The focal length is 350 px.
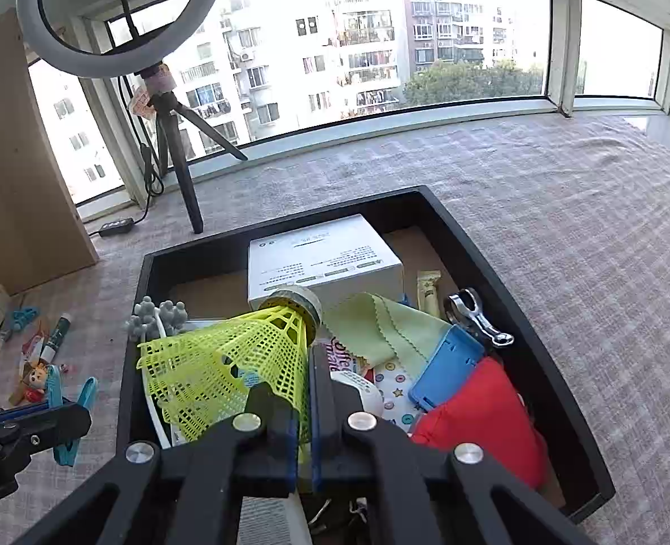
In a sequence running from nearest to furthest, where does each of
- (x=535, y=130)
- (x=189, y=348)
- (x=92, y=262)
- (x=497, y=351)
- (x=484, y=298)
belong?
1. (x=189, y=348)
2. (x=497, y=351)
3. (x=484, y=298)
4. (x=92, y=262)
5. (x=535, y=130)

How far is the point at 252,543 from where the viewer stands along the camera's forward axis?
147mm

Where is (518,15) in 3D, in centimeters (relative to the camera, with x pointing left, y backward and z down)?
(-38.7, -48.6, -50.8)

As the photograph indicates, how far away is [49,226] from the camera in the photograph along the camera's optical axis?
1.198 ft

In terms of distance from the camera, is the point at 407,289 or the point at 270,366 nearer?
the point at 270,366

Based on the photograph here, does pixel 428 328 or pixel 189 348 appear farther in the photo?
pixel 428 328

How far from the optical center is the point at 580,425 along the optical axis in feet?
0.57

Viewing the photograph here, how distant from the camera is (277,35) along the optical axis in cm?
45.0

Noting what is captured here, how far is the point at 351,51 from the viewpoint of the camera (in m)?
0.49

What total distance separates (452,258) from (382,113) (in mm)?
378

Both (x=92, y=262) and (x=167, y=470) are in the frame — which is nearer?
(x=167, y=470)

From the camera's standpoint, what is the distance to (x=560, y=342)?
10.55 inches

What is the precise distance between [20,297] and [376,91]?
0.70m

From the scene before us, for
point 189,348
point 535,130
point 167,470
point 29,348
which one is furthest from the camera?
point 535,130

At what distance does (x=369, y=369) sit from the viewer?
0.799ft

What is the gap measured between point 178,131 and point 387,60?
373 mm

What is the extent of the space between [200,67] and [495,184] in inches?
18.79

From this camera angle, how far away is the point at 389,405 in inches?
8.93

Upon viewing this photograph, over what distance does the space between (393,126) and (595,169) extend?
0.37m

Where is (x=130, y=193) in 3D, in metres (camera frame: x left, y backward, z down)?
(0.336, -0.493, -0.129)

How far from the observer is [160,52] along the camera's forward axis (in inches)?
11.78

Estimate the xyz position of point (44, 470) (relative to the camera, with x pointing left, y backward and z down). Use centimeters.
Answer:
(27.8, -21.0, 20.1)

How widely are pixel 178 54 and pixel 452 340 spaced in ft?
1.77
